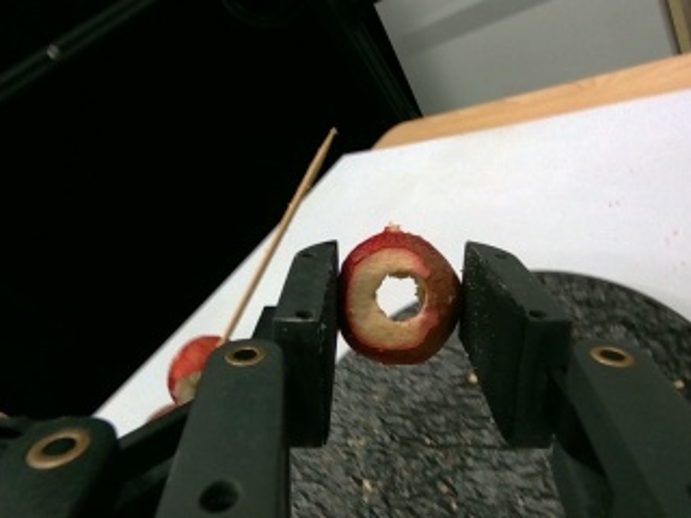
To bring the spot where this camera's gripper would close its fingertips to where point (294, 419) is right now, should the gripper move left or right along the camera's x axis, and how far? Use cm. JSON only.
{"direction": "left", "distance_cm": 2.2}

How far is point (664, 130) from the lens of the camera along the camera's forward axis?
294 mm

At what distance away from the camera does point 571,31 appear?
143.8 cm

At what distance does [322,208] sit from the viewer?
0.567m

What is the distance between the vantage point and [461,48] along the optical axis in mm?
1722

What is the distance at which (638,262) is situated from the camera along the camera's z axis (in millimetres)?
232

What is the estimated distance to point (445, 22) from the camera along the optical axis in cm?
169.0

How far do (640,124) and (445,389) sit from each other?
235 millimetres

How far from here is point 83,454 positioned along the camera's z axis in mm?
56

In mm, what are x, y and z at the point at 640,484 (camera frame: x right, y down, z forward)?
(30, 23, 47)

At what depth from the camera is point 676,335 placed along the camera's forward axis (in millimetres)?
170

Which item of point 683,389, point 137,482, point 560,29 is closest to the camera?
point 137,482

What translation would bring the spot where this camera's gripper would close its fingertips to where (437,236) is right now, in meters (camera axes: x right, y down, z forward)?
(0.059, -0.024, 0.252)

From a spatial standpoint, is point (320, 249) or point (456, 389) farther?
point (456, 389)

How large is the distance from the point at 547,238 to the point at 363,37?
1.544 meters

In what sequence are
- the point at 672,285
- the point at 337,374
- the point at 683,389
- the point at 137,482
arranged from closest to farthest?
the point at 137,482 < the point at 683,389 < the point at 672,285 < the point at 337,374

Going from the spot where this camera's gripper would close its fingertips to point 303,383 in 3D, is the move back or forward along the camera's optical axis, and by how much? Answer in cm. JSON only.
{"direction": "back", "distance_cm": 3.6}

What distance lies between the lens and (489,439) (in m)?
0.201

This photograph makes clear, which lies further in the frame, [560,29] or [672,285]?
[560,29]

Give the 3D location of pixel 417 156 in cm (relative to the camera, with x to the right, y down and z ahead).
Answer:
(8.0, -11.2, 51.0)

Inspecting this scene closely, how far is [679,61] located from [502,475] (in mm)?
382

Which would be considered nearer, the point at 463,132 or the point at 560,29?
the point at 463,132

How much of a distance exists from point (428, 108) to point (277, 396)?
2.086 meters

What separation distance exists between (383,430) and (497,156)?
267mm

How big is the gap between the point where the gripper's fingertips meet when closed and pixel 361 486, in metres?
0.149

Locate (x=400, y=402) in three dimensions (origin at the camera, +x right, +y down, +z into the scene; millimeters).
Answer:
(29, 75, 243)

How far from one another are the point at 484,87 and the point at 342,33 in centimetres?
58.1
